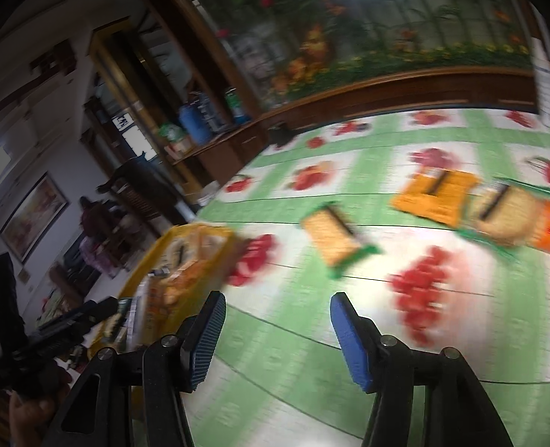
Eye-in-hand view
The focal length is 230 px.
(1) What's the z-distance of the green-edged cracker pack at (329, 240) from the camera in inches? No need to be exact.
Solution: 9 inches.
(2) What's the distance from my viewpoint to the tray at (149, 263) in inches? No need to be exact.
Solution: 15 inches.
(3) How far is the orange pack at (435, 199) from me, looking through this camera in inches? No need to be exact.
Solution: 7 inches.
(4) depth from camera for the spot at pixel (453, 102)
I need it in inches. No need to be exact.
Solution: 28 inches.
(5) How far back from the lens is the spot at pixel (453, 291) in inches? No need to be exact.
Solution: 5 inches.
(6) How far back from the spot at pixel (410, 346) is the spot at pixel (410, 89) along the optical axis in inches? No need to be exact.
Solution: 27 inches.
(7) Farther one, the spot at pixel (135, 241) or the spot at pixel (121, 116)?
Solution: The spot at pixel (121, 116).
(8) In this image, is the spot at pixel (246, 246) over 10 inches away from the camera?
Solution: Yes.
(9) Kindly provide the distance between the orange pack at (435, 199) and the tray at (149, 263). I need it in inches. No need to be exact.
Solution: 17 inches.
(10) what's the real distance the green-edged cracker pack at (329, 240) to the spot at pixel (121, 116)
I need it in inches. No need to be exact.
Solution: 203 inches.
